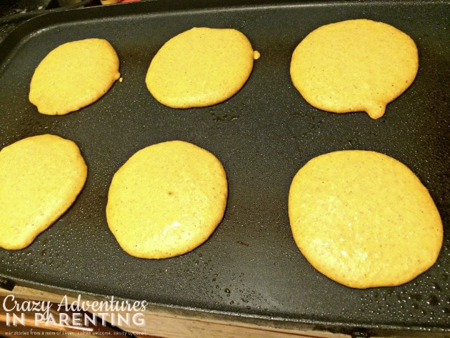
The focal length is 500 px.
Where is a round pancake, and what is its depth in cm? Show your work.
Location: (364, 219)
Endpoints: (293, 180), (436, 257)
Size in pixels = sqrt((436 - 293)^2 + (257 - 180)^2) = 162 px
Real size ≈ 11.5 cm
Distance from the camera = focal length * real size / size in pixels = 500 * 11.5 / 162 = 35.5 cm
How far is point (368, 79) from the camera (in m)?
0.410
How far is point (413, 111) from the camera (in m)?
0.400
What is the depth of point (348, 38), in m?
0.438
